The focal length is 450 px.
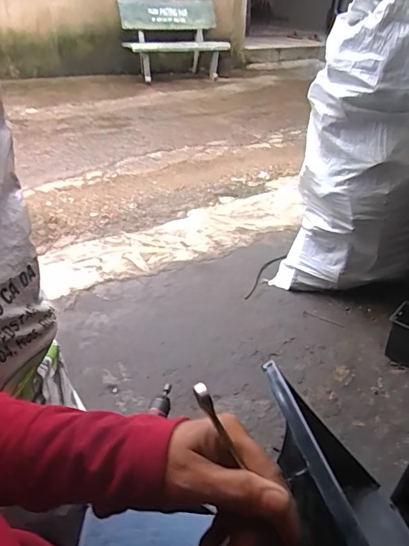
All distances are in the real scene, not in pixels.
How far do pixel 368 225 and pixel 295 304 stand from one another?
34.1 cm

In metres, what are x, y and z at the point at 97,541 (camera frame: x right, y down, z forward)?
(-0.099, 0.249, 0.413)

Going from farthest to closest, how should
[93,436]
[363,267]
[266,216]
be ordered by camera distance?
[266,216] → [363,267] → [93,436]

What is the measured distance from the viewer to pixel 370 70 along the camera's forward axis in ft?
3.894

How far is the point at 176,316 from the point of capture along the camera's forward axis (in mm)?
1427

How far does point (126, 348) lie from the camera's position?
129.9cm

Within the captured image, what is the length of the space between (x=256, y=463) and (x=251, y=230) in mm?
1699

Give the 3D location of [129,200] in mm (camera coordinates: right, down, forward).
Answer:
(-396, -384, 2519)

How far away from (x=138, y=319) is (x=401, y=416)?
31.53 inches

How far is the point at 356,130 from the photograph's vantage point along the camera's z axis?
1250 mm

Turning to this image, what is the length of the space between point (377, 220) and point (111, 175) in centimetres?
190.3

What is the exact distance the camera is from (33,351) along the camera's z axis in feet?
1.997

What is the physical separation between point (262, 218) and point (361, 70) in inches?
37.08

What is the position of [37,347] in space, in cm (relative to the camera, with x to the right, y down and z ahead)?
(-21.8, 10.0, 61.4)

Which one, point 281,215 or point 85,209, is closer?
point 281,215

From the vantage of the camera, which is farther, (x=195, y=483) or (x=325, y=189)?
(x=325, y=189)

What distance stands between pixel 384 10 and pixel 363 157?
35.2 centimetres

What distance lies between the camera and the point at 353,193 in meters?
1.276

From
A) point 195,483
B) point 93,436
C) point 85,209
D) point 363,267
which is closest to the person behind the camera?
point 195,483

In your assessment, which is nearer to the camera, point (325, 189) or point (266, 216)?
point (325, 189)

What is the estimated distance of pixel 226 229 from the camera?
197.0 centimetres

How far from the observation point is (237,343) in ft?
4.295

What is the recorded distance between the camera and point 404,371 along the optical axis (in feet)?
3.982
